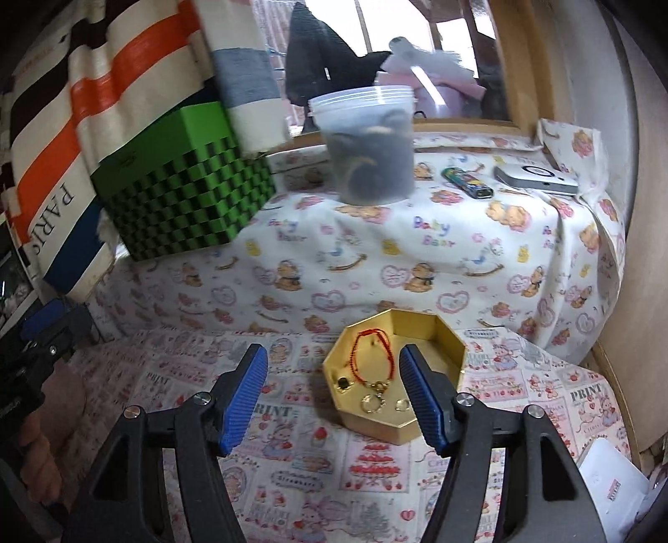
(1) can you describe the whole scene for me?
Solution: a gripper is reaching toward a gold tray with a red string bracelet and some small jewelry in it, sitting on a cloth with a busy printed pattern. behind it, a ledge draped in bear and heart print fabric holds a green checkered box, a translucent plastic tub and a couple of small devices. there's a striped cloth hanging on the left and a wood-framed window or mirror at the back.
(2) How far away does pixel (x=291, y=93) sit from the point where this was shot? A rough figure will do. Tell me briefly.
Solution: I'd say 0.41 m.
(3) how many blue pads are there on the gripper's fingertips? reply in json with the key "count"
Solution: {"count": 2}
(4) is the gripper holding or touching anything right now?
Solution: no, its fingers are open and it isn't holding anything.
